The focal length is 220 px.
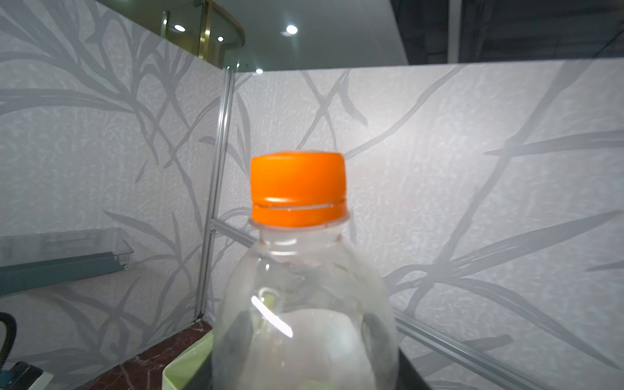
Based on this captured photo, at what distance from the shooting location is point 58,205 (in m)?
0.547

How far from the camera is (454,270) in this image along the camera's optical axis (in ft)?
1.586

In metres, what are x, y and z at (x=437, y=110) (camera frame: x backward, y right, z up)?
(-0.487, 0.297, 0.179)

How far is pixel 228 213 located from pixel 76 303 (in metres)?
0.481

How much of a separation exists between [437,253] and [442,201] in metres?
0.114

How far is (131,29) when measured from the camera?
1.931ft

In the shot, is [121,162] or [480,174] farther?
[121,162]

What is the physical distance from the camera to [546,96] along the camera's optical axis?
1.304 feet

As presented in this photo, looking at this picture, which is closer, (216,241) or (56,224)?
(56,224)

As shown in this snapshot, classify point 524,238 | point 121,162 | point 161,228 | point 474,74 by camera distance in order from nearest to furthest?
point 524,238 → point 474,74 → point 121,162 → point 161,228

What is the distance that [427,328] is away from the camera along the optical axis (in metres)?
0.506

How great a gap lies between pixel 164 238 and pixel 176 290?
223 millimetres

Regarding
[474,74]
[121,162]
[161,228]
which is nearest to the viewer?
[474,74]

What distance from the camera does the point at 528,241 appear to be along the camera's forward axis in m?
0.418

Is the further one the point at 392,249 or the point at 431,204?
the point at 392,249

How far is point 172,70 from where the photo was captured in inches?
27.00

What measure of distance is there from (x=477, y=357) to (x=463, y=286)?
0.431ft

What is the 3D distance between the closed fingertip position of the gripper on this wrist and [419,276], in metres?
0.523

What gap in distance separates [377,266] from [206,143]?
712mm

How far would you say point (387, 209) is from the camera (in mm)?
555

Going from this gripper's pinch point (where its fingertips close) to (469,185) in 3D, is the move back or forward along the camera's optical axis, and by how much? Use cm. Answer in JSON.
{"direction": "forward", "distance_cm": 36.9}

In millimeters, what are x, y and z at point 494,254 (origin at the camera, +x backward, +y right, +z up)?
(-446, 389, -109)

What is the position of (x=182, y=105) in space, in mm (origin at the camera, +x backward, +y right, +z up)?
(-732, -403, 286)

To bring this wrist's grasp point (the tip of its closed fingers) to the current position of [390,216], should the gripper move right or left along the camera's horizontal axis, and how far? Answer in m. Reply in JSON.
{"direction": "right", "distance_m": 0.219}

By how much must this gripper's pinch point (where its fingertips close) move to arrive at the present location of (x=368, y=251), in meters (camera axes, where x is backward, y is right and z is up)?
(-0.491, 0.172, -0.085)

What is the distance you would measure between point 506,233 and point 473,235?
0.053 meters

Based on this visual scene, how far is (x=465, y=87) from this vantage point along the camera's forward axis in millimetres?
459
